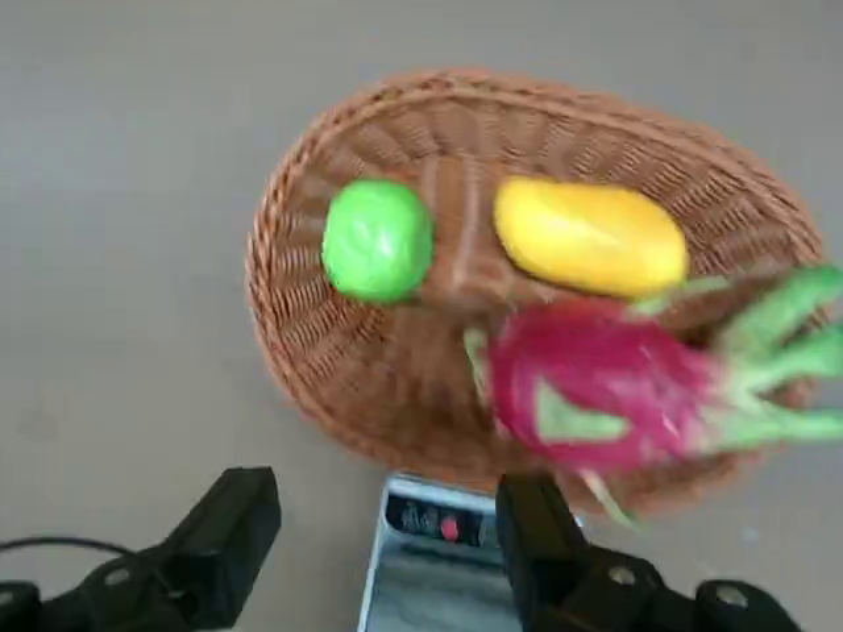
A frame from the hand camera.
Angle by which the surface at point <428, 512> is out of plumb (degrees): 87
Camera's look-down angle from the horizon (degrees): 82
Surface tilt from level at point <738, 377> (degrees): 36
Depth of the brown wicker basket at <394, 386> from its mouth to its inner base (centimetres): 5.8
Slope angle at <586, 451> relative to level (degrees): 40
